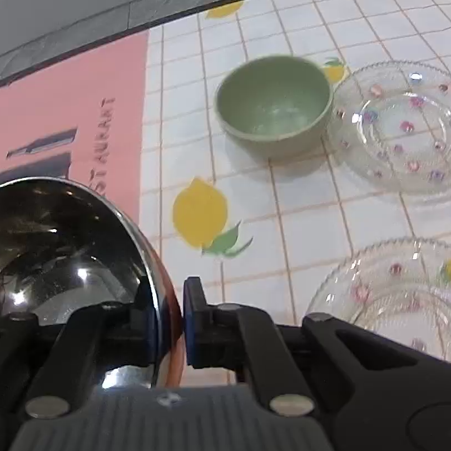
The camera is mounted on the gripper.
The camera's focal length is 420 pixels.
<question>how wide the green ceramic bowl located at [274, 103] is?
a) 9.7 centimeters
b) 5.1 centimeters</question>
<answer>a</answer>
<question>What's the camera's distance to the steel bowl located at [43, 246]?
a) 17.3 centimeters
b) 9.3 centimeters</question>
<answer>a</answer>
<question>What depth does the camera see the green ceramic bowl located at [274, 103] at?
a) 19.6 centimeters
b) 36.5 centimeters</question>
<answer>b</answer>
